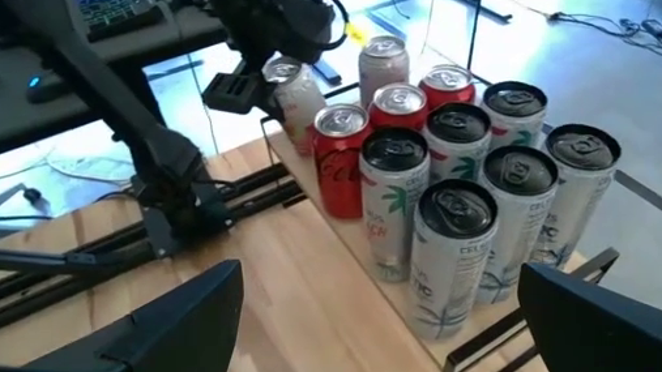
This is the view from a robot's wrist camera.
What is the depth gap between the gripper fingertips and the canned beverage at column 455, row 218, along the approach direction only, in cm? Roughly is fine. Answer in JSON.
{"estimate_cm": 17}
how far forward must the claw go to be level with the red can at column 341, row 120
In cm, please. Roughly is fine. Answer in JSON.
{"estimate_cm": 33}
